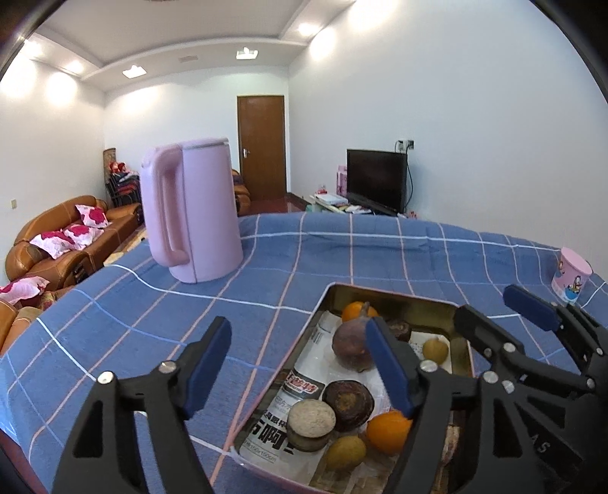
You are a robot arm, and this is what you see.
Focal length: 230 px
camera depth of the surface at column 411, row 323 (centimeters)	23.2
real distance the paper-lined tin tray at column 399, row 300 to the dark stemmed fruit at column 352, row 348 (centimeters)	8.4
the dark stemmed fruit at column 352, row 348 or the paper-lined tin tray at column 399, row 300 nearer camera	dark stemmed fruit
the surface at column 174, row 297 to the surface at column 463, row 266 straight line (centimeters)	47.6
